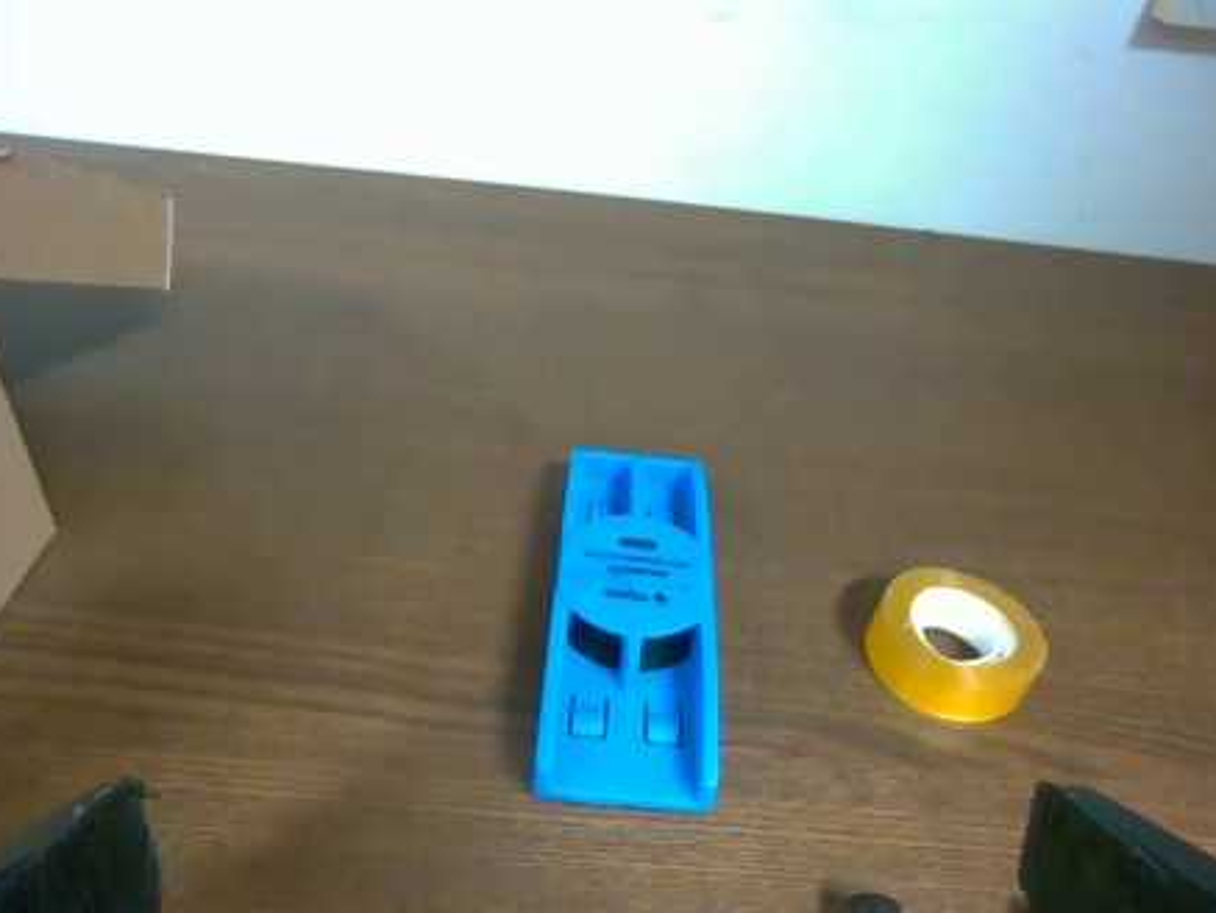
In this picture, how far from the camera is the small yellow tape roll? Answer in a sentence. -> The depth is 290 mm.
Give me the width of the blue plastic case, please. Tell me briefly. -> Around 52 mm, I'd say.
How far is the blue plastic case near <627, 705> to the small yellow tape roll near <969, 691>? Answer in a sentence. -> It comes to 112 mm.
distance from camera to the blue plastic case? Answer in a sentence. -> It's about 277 mm away.
